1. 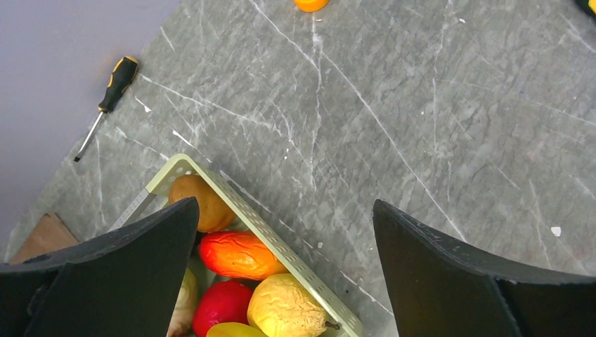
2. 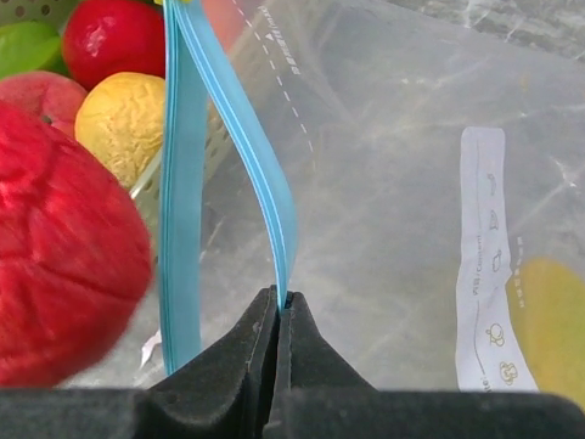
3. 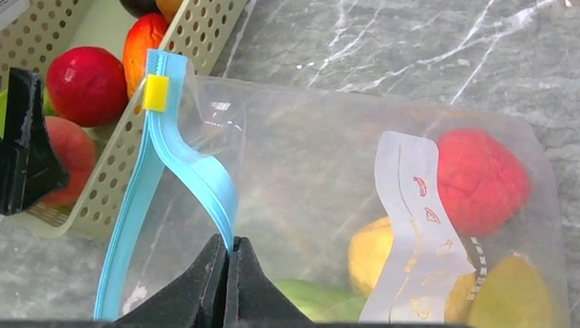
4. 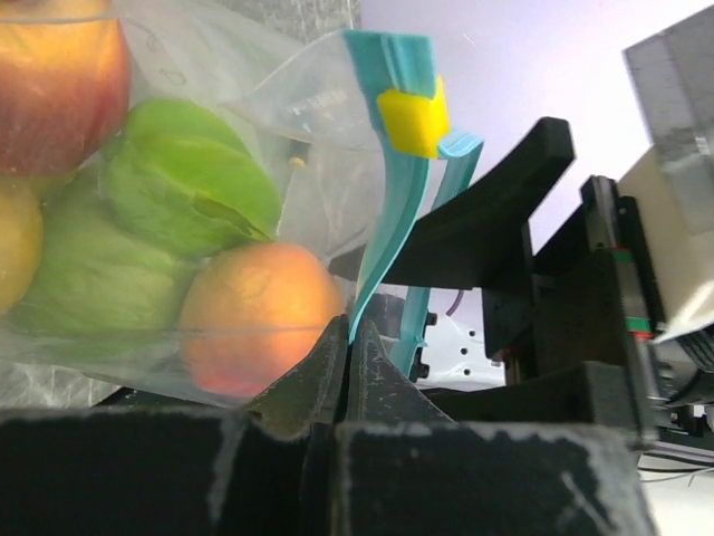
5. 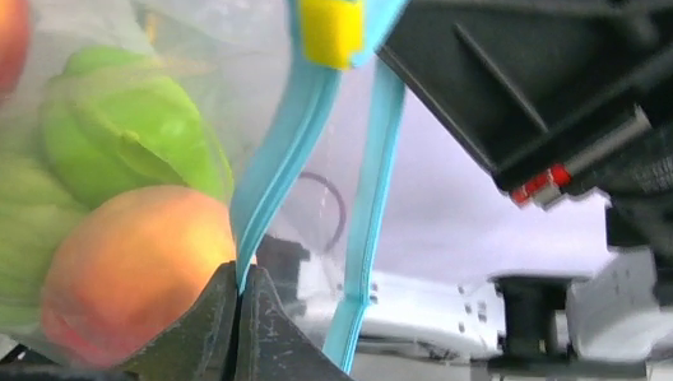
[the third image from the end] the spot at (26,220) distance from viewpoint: 33.0 cm
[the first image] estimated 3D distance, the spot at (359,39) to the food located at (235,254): 32.0 cm
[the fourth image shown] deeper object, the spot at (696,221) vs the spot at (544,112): The spot at (544,112)
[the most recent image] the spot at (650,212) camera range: 23.7 cm
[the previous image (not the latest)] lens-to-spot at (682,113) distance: 10.5 cm
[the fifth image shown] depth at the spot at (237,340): 9.2 cm
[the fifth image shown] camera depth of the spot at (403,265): 76.2 cm
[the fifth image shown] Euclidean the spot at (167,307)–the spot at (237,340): 9.6 cm
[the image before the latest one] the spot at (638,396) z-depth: 12.0 cm
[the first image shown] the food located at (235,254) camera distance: 34.4 cm
